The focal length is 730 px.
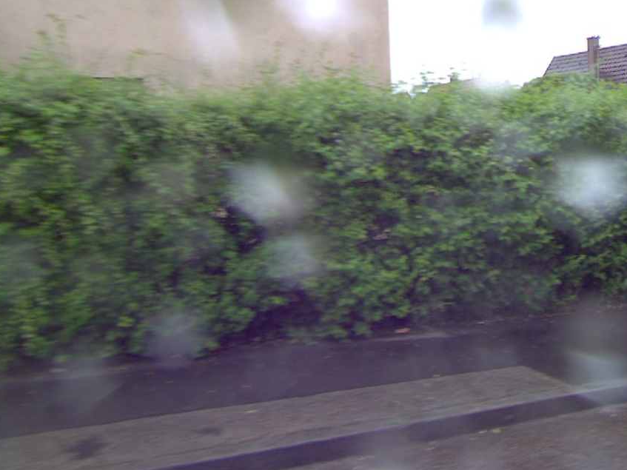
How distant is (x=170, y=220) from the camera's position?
5526mm

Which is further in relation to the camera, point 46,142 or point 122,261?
point 122,261

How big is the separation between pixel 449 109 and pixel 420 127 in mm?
376

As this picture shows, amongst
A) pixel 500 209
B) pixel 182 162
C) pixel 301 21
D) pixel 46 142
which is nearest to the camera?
pixel 46 142

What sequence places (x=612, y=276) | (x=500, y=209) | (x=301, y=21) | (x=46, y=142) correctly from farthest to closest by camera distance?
1. (x=301, y=21)
2. (x=612, y=276)
3. (x=500, y=209)
4. (x=46, y=142)

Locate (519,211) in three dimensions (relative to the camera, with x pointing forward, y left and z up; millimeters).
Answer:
(6879, -1989, 220)

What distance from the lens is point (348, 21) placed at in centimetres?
1087

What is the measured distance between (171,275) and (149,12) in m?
5.06

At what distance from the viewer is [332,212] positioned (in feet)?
20.1

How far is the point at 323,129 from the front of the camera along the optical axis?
6098 mm

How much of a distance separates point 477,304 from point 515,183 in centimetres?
124

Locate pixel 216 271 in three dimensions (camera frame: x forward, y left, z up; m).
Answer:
(5.84, 0.75, -0.27)

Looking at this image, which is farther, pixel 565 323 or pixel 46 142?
pixel 565 323

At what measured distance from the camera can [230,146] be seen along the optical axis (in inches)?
229

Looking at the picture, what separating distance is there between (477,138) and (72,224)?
3.63 metres

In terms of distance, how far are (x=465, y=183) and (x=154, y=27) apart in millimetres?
5079

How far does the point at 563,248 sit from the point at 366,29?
490 centimetres

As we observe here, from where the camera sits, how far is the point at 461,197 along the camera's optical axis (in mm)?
6656

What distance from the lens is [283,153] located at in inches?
232

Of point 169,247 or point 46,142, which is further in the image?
point 169,247

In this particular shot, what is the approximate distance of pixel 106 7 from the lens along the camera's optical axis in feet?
30.8

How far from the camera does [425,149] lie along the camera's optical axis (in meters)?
6.43

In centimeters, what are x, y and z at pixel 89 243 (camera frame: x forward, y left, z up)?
(526, 154, -5)
